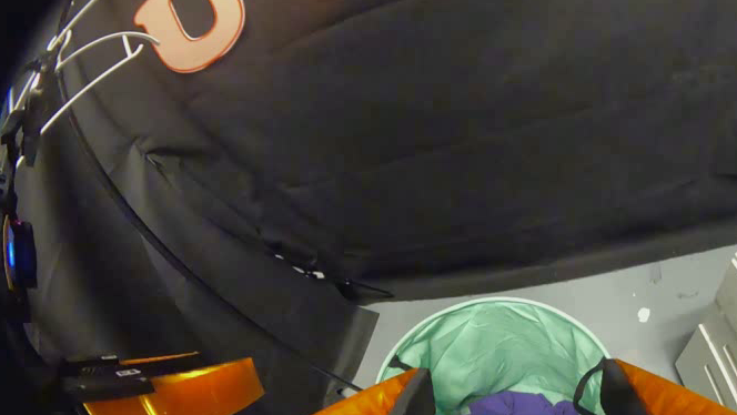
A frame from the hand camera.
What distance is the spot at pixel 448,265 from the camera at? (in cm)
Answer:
112.2 centimetres.
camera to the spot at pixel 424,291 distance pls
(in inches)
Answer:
49.8 inches.
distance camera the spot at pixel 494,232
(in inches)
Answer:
37.9 inches.
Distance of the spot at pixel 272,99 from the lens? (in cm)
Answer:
74.2 centimetres.
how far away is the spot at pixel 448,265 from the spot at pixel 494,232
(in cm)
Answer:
23.2 centimetres.
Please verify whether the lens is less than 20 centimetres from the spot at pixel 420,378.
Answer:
Yes.
